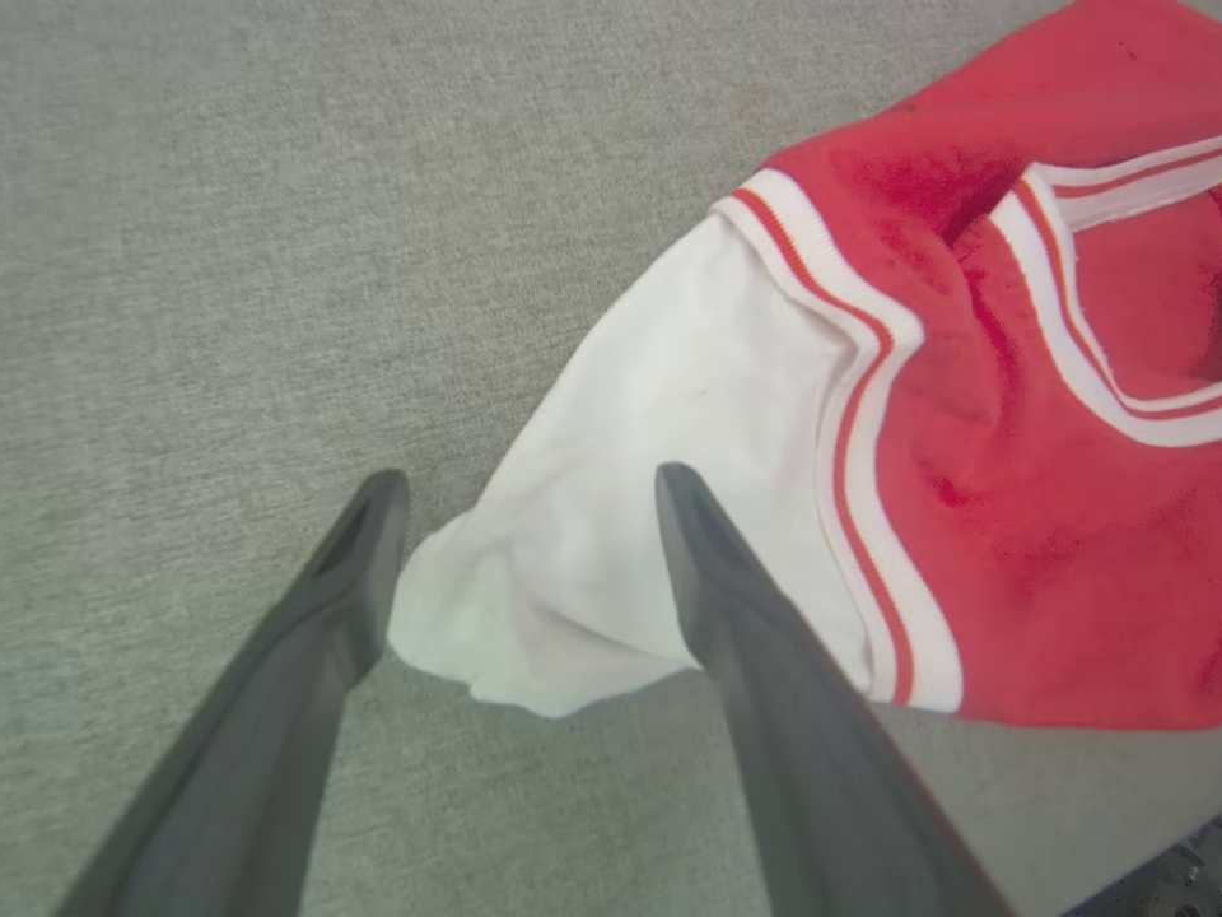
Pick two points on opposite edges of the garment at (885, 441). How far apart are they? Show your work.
True size ≈ 13.9 cm
Endpoints: (885, 112), (885, 699)
Size in pixels = 699 - 112 = 587 px
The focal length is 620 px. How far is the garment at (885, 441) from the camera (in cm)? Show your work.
Depth = focal length × true size / size in pixels = 620 × 13.9 / 587 = 14.7 cm
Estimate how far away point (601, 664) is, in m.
0.13
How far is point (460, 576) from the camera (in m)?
0.12
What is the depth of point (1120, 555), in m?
0.15
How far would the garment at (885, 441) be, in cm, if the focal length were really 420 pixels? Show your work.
Depth = focal length × true size / size in pixels = 420 × 13.9 / 587 = 9.9 cm
